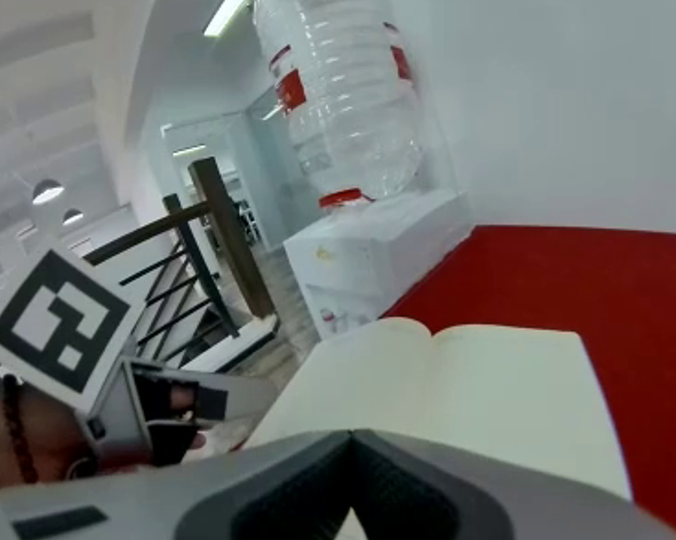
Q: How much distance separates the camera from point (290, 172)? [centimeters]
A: 428 cm.
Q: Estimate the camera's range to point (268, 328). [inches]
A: 78 in.
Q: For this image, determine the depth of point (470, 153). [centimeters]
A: 51 cm.
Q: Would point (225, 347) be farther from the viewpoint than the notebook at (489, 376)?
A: Yes.
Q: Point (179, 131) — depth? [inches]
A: 148 in.
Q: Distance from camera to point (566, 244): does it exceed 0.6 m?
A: No.
